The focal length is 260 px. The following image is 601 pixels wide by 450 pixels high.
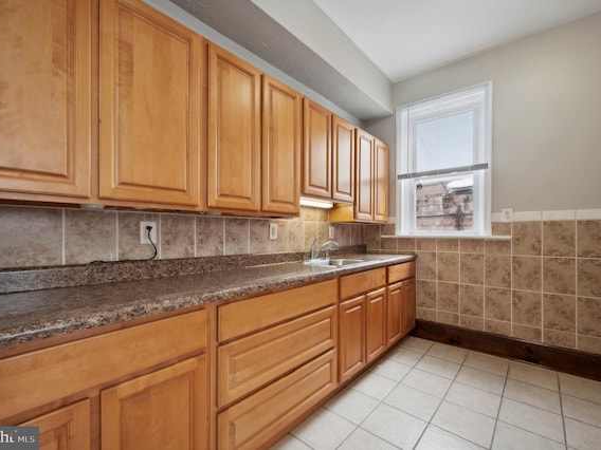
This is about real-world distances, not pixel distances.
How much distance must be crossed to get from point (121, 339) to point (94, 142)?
74 cm

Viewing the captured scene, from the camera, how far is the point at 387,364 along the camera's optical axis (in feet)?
7.32

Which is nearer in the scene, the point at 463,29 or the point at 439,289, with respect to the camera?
the point at 463,29

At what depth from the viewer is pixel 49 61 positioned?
3.04ft

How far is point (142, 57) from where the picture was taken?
115 cm

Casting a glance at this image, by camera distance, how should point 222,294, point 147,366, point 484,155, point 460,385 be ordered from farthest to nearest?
point 484,155 → point 460,385 → point 222,294 → point 147,366

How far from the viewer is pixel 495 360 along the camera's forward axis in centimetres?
228

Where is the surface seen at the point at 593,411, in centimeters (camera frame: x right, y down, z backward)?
(183, 117, -162)

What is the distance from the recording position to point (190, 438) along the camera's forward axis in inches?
40.0

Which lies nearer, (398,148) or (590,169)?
(590,169)

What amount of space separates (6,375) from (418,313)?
2.97m

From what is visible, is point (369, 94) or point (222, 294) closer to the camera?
point (222, 294)

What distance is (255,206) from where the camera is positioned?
1597 mm

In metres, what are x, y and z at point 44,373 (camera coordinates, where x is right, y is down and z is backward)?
(-0.68, 0.39, -0.71)

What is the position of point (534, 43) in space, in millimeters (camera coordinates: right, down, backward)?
(2014, -1556, -2224)

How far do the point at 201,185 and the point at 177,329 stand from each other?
27.3 inches

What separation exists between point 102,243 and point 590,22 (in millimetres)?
3697

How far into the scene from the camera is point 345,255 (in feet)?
9.33

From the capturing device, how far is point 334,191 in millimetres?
2226

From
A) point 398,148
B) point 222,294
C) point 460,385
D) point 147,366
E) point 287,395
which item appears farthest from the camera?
point 398,148

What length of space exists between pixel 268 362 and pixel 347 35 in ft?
8.47

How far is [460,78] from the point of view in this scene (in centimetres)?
258

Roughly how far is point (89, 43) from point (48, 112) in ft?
1.03
